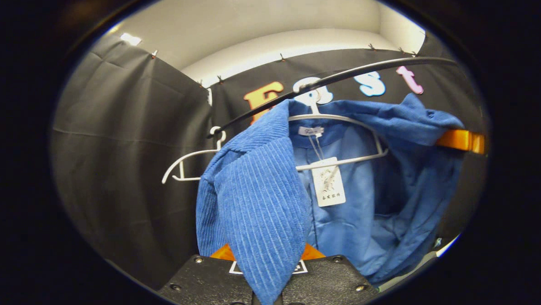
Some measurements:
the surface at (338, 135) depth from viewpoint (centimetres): 26.0
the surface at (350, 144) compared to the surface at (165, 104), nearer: surface at (350, 144)
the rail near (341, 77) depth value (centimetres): 22.0
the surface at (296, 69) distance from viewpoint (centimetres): 80.8
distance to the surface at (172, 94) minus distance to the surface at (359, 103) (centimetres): 44.8
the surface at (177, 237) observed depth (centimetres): 45.6
